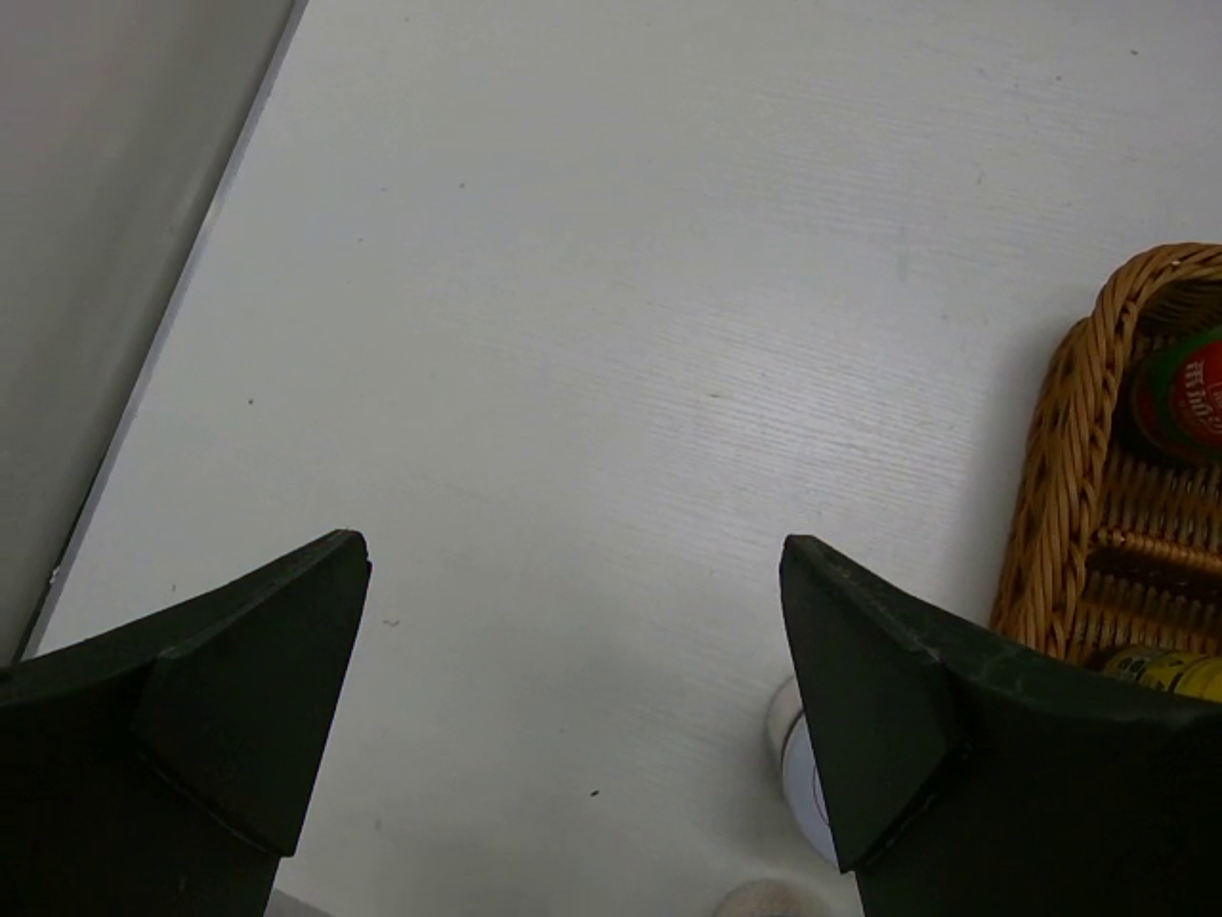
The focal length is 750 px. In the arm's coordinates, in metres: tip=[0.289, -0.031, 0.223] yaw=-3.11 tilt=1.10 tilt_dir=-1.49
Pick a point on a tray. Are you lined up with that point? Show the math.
Tray: pixel (1056, 459)
Where the gripper would land, going straight down: (633, 594)
Error right in the picture ≈ 0.172 m
Error up in the picture ≈ 0.050 m
Picture right, in the arm's axes = (cos(yaw), sin(yaw)) = (cos(-3.11), sin(-3.11)) = (-1.000, -0.032)
Picture up, in the arm's axes = (-sin(yaw), cos(yaw)) = (0.032, -1.000)
Move = error right · picture right + error up · picture up = 0.172 · (-1.000, -0.032) + 0.050 · (0.032, -1.000) = (-0.170, -0.056) m
Target = tip + move = (0.289, -0.031) + (-0.170, -0.056) = (0.119, -0.087) m
Distance to move = √((-0.170)² + (-0.056)²) = 0.179 m
Lined up (within 0.02 m)? 0.179 ≥ 0.02, so no
